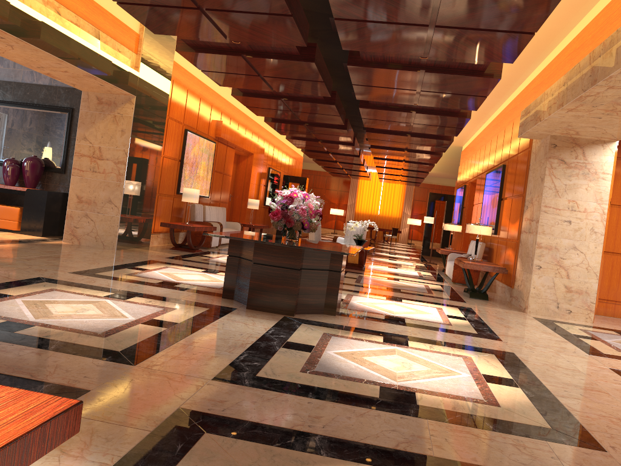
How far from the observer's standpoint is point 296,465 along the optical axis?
7.67 feet

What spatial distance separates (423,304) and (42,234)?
7.06m

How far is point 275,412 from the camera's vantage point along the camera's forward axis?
2916mm

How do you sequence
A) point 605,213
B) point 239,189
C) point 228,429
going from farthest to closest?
point 239,189, point 605,213, point 228,429

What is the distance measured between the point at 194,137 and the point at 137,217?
3002 millimetres

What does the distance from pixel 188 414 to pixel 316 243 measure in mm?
3842

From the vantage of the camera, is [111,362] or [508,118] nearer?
[111,362]

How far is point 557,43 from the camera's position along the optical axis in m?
8.30

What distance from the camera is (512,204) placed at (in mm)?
9899

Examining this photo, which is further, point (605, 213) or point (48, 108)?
point (48, 108)

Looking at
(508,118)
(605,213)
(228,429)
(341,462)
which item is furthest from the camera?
(508,118)

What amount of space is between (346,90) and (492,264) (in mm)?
5883

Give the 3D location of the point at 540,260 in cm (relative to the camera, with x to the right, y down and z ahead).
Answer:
(348, 74, 814)

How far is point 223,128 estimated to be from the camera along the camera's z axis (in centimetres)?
1403

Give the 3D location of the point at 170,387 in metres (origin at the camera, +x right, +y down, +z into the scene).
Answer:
(-0.80, 1.01, 3.09)

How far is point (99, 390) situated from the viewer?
2903mm

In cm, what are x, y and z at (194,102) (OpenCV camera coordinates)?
(-264, -250, 1230)

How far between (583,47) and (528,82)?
3134 mm

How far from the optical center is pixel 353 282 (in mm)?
9258

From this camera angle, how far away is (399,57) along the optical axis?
292 inches

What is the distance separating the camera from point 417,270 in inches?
528

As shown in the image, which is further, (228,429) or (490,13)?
(490,13)

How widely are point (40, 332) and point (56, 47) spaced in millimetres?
4783
